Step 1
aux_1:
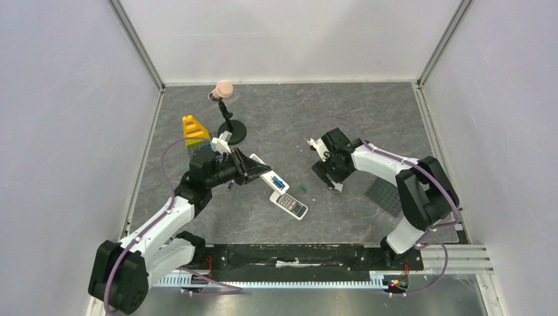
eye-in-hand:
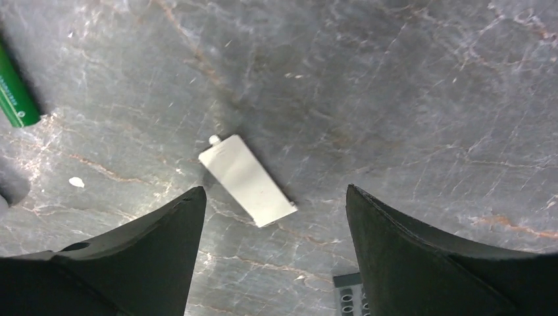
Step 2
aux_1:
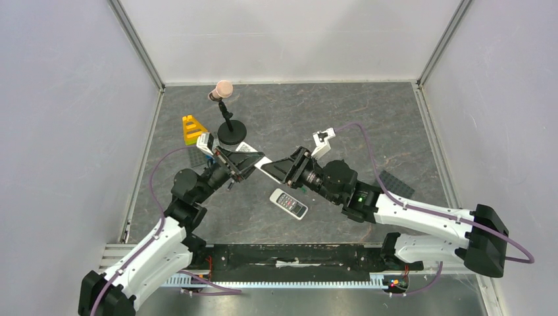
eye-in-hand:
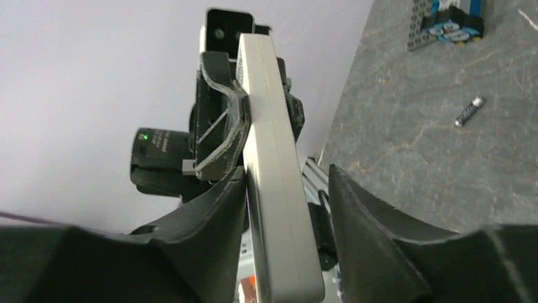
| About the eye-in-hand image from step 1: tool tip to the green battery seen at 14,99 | 11.9 centimetres |
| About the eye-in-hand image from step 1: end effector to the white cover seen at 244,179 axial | 0.8 centimetres |
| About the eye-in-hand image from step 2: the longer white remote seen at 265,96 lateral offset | 1.1 centimetres left |
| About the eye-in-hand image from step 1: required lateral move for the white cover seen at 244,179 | left |
